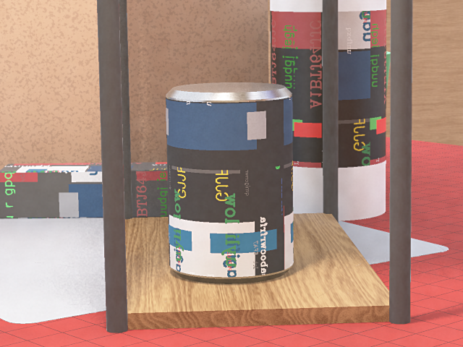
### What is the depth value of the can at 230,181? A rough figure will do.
75 centimetres

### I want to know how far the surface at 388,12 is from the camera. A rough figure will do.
396 centimetres

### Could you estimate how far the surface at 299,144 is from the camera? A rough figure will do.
99 centimetres

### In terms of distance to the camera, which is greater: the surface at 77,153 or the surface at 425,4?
the surface at 425,4

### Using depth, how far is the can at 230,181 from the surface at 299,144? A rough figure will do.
25 centimetres

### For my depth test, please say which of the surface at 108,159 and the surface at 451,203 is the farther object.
the surface at 451,203

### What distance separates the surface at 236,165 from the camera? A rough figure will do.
75 centimetres

